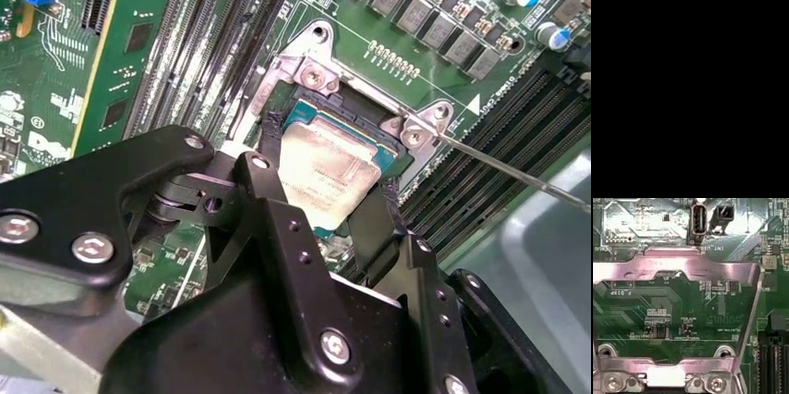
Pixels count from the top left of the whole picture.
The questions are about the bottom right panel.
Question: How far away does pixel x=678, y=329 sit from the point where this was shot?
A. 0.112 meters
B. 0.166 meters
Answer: B

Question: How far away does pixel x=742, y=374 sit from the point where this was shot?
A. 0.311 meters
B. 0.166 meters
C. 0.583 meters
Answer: B

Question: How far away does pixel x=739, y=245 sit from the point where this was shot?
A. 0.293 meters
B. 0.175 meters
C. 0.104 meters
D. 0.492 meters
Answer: B

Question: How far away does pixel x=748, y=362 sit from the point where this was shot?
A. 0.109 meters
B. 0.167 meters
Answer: B

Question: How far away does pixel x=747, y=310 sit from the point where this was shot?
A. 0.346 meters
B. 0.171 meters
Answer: B

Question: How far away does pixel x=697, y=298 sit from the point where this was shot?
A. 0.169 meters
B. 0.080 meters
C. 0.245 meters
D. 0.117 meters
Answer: A

